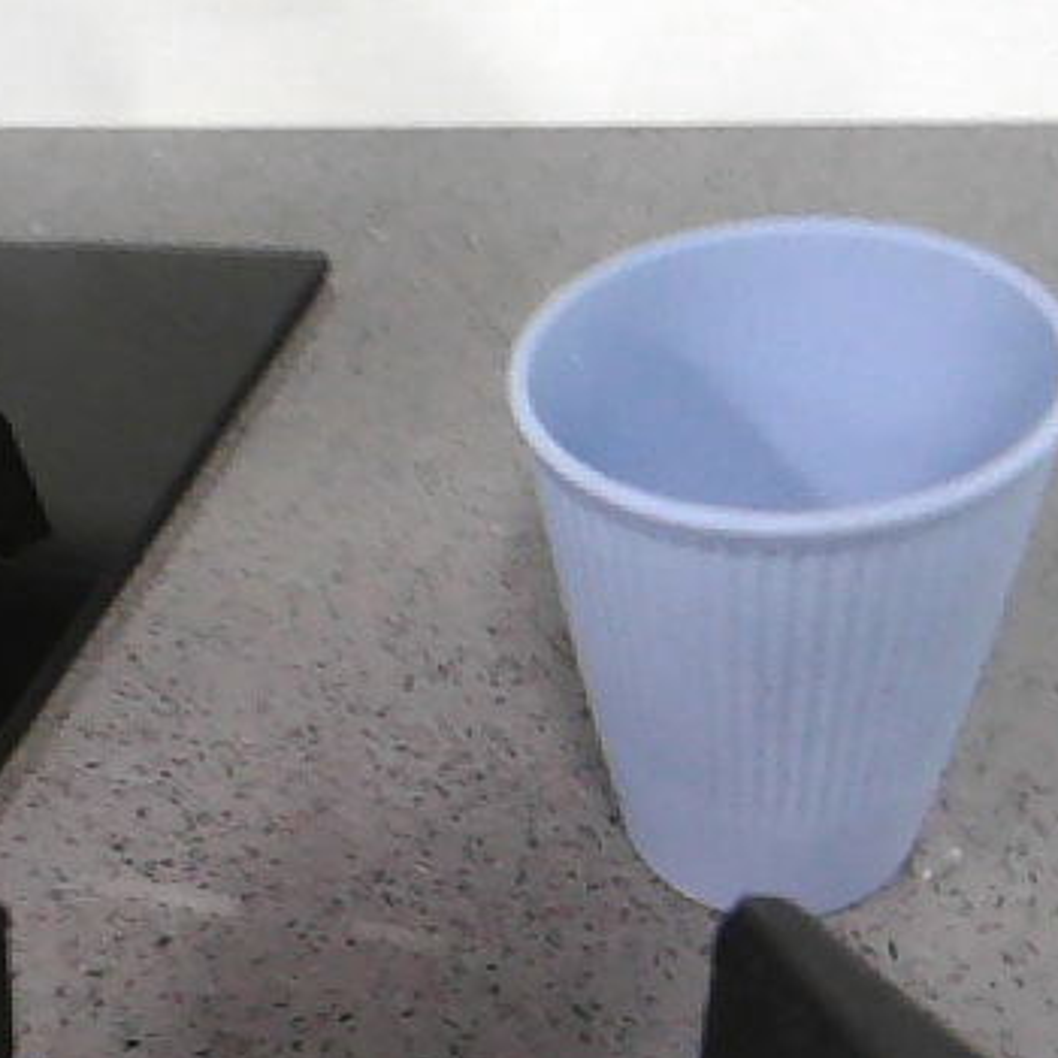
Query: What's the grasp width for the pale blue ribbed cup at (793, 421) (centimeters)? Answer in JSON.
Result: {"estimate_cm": 7.3}
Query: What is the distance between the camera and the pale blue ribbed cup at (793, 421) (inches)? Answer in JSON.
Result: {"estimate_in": 10.6}
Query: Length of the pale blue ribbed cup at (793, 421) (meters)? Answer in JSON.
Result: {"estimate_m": 0.115}
